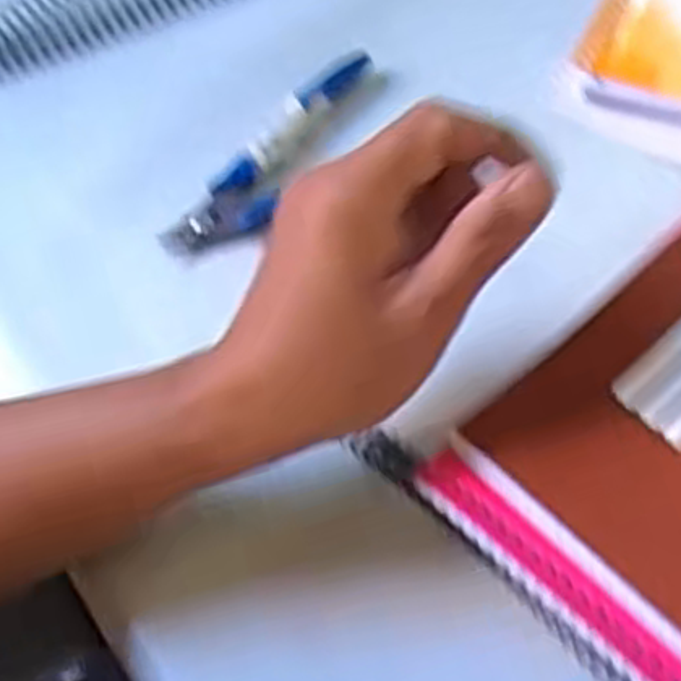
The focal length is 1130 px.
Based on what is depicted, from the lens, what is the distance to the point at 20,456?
35.1 cm

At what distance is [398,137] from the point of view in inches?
12.67

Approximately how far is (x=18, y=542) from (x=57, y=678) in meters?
0.193

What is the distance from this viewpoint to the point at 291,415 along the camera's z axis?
1.093 feet

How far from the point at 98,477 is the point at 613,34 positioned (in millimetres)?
284

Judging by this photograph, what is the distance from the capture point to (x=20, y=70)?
528 millimetres

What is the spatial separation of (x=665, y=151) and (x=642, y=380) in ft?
0.485

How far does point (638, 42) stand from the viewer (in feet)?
1.515

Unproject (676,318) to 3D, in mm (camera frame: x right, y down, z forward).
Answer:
(110, -7, 364)

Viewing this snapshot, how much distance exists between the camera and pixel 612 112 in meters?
0.470

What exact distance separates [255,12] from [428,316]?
0.850 ft

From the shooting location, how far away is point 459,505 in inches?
13.64

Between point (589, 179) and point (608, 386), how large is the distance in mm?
151

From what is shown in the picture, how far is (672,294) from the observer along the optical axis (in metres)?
0.370

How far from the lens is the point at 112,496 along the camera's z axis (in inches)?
13.64

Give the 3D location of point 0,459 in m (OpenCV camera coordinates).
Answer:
(-0.101, 0.035, 0.353)

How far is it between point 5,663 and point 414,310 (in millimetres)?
297

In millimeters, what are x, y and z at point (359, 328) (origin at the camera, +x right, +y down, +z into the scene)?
(6, -4, 324)
